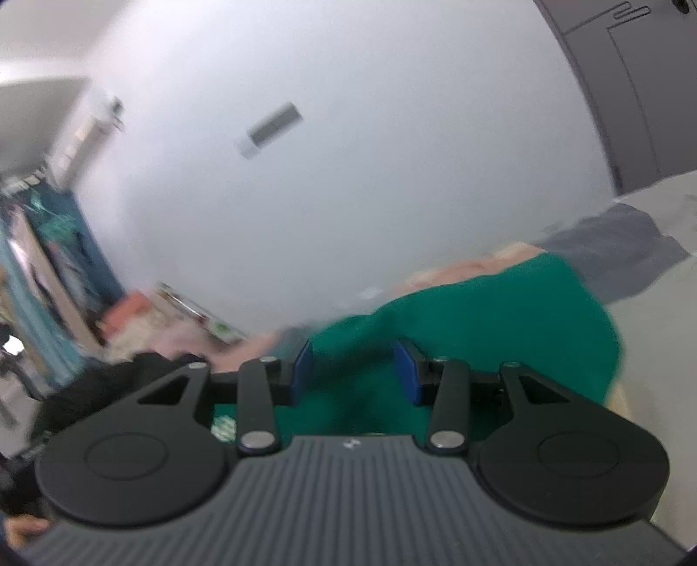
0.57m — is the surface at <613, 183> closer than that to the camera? No.
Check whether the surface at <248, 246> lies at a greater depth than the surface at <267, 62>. Yes.
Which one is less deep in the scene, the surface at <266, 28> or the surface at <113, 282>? The surface at <266, 28>.
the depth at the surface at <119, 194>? 1.80m.
